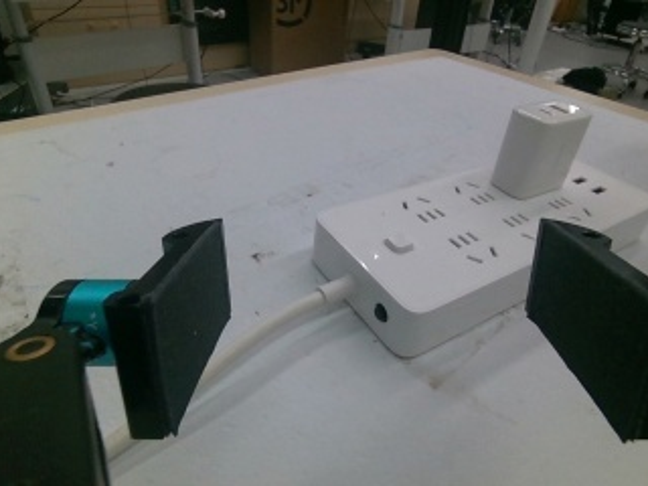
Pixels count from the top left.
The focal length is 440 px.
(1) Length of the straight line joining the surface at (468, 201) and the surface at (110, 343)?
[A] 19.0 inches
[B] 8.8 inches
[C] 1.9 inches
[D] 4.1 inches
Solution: B
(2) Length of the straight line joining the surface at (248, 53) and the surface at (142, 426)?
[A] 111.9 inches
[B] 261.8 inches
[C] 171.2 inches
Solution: A
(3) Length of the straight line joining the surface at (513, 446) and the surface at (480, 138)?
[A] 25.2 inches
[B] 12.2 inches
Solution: B
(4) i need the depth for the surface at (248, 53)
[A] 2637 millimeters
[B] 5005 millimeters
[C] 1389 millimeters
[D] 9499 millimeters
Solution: A
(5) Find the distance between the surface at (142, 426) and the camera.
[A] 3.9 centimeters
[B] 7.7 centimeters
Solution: B
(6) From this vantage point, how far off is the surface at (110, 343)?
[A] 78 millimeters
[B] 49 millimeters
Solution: A
